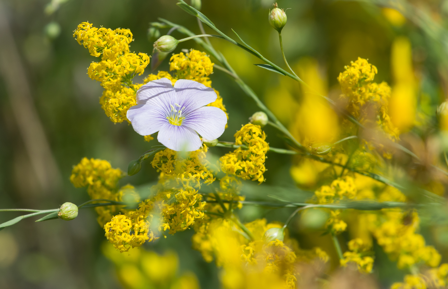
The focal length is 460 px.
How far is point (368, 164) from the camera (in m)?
0.143
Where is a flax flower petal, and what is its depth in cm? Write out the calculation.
Pixel: (179, 138)
Edges: (158, 133), (201, 143)
Apparent size = sqrt((201 - 158)**2 + (143 - 133)**2) = 44 px
Real size ~ 1.2 cm
Depth = focal length * real size / apparent size = 460 * 1.2 / 44 = 12.5 cm
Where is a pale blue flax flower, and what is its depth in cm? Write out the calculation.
Pixel: (177, 113)
Edges: (131, 107), (226, 122)
Apparent size = sqrt((226 - 131)**2 + (122 - 107)**2) = 96 px
Real size ~ 2.7 cm
Depth = focal length * real size / apparent size = 460 * 2.7 / 96 = 12.9 cm
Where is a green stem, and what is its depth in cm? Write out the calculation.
Pixel: (236, 76)
Edges: (161, 18), (302, 147)
Apparent size = sqrt((302 - 161)**2 + (147 - 18)**2) = 191 px
Real size ~ 6.1 cm
Depth = focal length * real size / apparent size = 460 * 6.1 / 191 = 14.7 cm
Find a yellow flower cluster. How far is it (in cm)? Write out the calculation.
Pixel: (113, 67)
Edges: (100, 28), (126, 120)
Apparent size = sqrt((126 - 100)**2 + (120 - 28)**2) = 96 px
Real size ~ 2.6 cm
Depth = focal length * real size / apparent size = 460 * 2.6 / 96 = 12.5 cm
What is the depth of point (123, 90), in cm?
12.5
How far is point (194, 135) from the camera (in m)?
0.122
